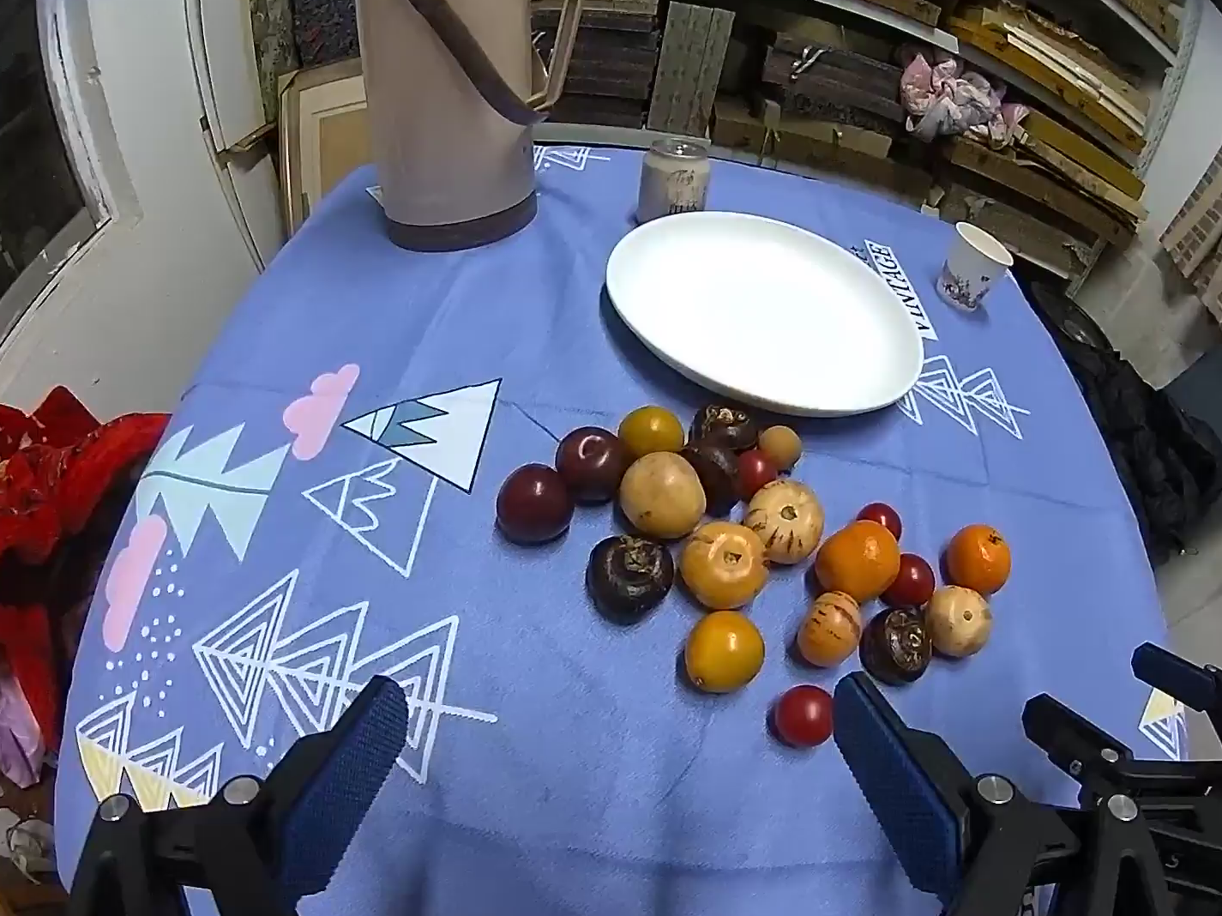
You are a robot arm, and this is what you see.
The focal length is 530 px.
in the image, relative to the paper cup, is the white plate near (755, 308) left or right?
left
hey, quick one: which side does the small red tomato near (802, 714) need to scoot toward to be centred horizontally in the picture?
left
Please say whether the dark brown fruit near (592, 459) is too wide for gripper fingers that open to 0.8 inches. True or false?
true
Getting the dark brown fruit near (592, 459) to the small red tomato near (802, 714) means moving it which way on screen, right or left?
right
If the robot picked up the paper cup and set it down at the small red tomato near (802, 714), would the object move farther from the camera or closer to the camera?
closer
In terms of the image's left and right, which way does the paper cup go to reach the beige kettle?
left
